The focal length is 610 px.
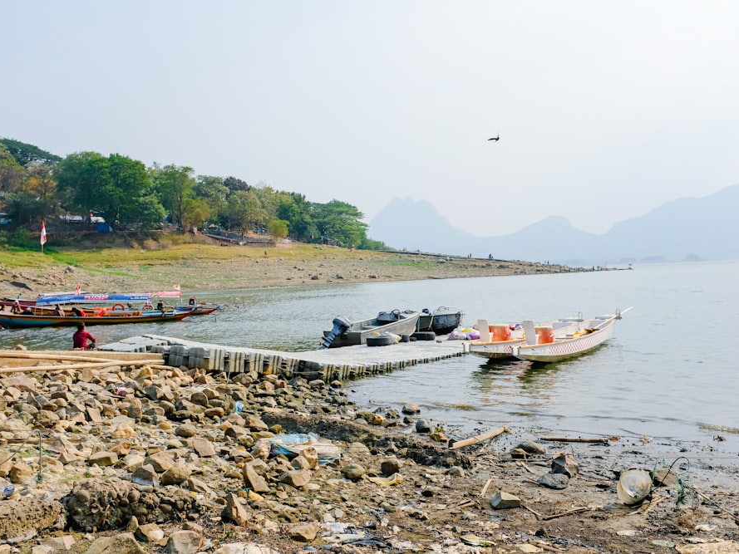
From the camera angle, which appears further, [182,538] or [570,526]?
[570,526]

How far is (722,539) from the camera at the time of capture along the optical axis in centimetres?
646

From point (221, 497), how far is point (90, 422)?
3.96 metres

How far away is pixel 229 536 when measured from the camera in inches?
234

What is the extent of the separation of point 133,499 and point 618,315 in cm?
2565

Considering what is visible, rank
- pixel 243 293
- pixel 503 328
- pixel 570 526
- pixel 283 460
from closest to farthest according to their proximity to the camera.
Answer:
pixel 570 526
pixel 283 460
pixel 503 328
pixel 243 293

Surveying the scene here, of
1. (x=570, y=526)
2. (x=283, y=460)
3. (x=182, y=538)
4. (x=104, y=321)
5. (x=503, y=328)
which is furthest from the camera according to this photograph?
(x=104, y=321)

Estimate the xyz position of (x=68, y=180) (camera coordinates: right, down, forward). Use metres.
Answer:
(-38.25, -12.25, 78.74)

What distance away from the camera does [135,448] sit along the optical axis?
8.37 m

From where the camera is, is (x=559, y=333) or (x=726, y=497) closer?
(x=726, y=497)

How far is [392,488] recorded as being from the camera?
7955 millimetres

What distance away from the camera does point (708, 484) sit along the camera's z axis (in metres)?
8.55

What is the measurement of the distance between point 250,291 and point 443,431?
47.1 metres

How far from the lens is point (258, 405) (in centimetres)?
1279

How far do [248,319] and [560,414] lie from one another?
25.0 meters

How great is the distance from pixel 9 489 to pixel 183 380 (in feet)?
27.6

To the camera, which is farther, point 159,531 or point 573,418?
point 573,418

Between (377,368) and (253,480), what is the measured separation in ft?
38.2

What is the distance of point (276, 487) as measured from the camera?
291 inches

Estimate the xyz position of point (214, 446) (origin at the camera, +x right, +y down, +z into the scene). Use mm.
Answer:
(-2246, 2469, 8946)

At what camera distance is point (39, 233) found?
71865 millimetres

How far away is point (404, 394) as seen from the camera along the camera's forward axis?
15.6m

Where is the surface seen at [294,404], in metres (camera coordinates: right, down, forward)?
(-1.64, 2.81, 13.50)
